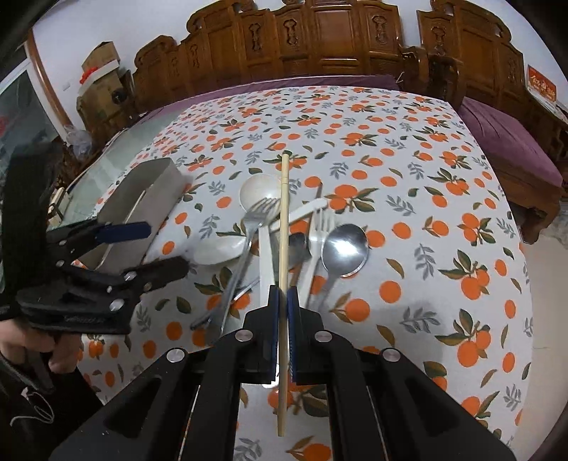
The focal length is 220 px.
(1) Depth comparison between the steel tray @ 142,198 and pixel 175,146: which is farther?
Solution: Pixel 175,146
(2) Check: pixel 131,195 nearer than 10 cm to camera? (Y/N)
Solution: N
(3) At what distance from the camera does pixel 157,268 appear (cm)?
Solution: About 12.8 cm
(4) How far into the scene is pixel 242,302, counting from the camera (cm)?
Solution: About 19.8 cm
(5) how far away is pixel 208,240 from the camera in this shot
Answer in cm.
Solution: About 25.1 cm
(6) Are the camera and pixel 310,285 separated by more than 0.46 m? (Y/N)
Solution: N
